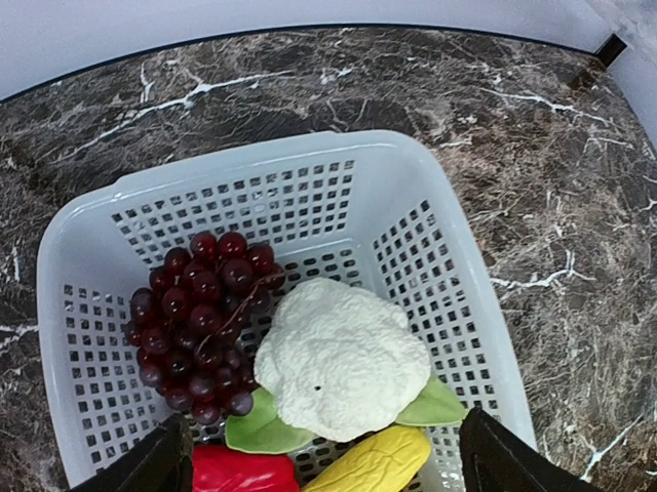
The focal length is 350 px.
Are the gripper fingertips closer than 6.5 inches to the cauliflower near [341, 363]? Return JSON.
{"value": true}

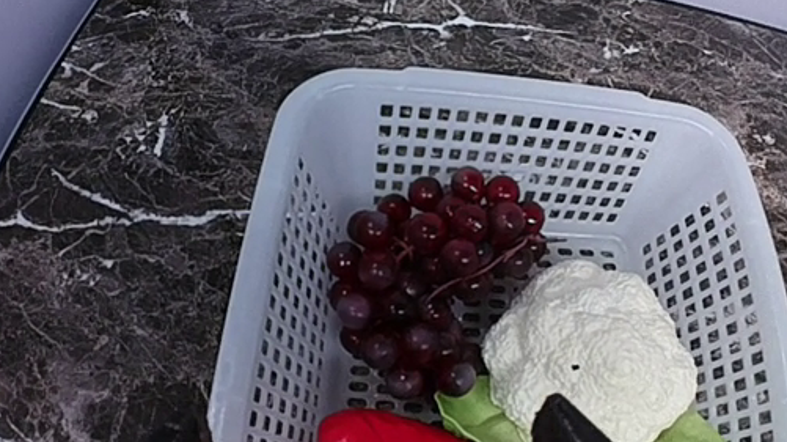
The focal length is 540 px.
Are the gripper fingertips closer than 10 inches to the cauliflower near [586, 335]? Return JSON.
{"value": true}

